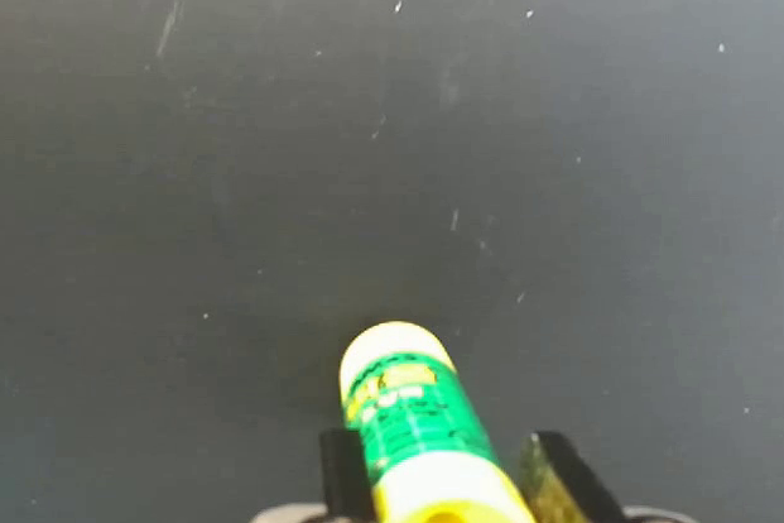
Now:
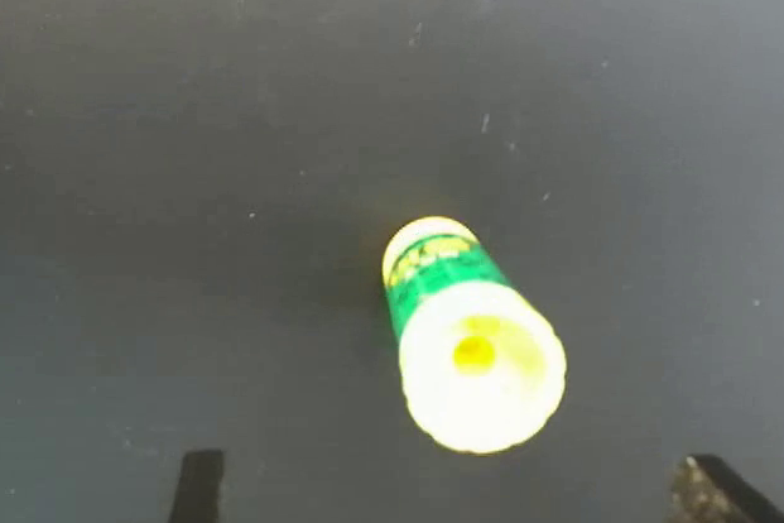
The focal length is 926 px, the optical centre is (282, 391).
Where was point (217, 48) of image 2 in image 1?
[168, 140]
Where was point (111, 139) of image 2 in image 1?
[54, 234]
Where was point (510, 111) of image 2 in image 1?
[481, 208]
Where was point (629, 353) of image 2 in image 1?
[612, 462]
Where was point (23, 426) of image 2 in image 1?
out of view
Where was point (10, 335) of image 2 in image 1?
out of view
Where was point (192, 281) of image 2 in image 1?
[142, 384]
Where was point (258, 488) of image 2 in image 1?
out of view
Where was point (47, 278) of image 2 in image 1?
out of view
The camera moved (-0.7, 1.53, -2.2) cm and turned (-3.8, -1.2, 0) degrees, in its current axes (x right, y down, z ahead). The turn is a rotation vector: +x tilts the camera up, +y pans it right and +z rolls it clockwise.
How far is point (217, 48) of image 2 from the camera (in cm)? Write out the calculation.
Same point in image 1: (168, 140)
Lens distortion: small
With the camera's turn undone = (168, 140) rotated by (3.8, 1.2, 0) degrees = (186, 73)
Shift in x = 186 − 217 = -31 px
Pixels from centre = 186 − 282 = -96 px
Depth = (focal length × move right − pixels from centre × move ahead) ÷ shift = (926 × (-0.7) − (-96) × (-2.2)) ÷ (-31) = (-648.2 − 211.2) ÷ (-31) = -859.4 ÷ (-31) = 27.7 cm
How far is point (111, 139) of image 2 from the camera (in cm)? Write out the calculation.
Same point in image 1: (54, 234)
Lens distortion: small
With the camera's turn undone = (54, 234) rotated by (3.8, 1.2, 0) degrees = (72, 171)
Shift in x = 72 − 111 = -39 px
Pixels from centre = 72 − 282 = -210 px
Depth = (focal length × move right − pixels from centre × move ahead) ÷ shift = (926 × (-0.7) − (-210) × (-2.2)) ÷ (-39) = (-648.2 − 462) ÷ (-39) = -1110.2 ÷ (-39) = 28.5 cm
